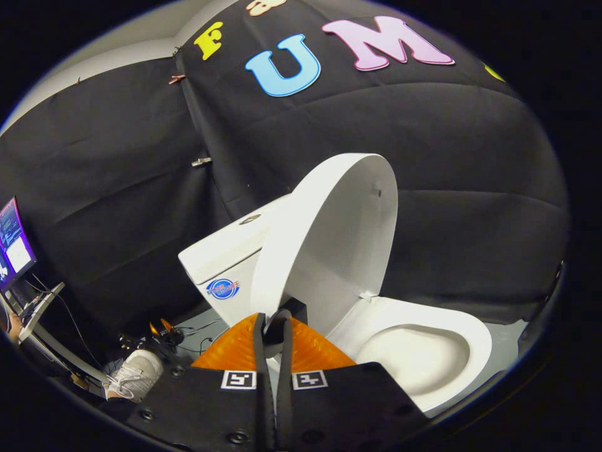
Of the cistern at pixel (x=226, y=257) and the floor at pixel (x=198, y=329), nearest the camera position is the cistern.
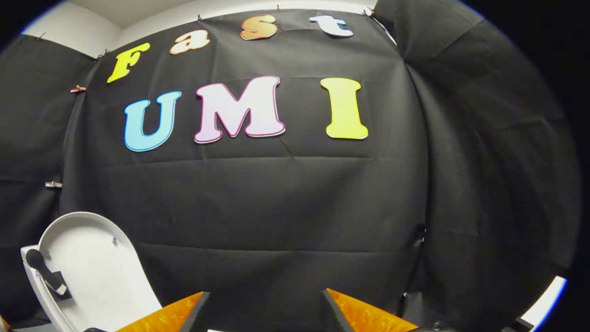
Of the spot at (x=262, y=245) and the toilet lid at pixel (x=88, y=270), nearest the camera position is the toilet lid at pixel (x=88, y=270).
